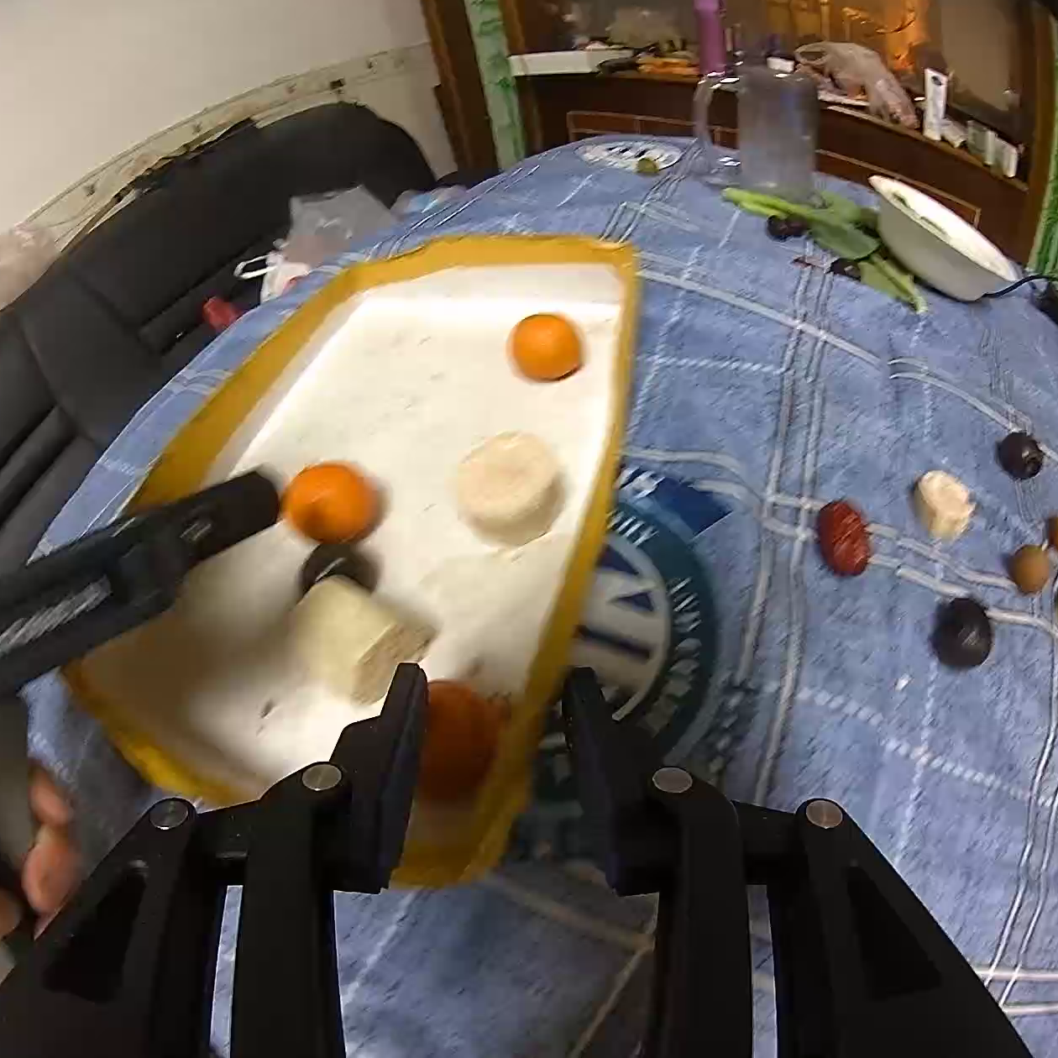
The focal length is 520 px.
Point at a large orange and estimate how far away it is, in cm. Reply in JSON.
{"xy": [332, 502], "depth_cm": 18.6}
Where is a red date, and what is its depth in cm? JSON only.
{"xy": [840, 529], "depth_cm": 15.5}
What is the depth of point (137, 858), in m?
0.05
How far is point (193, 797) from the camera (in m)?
0.12
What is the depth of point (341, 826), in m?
0.07
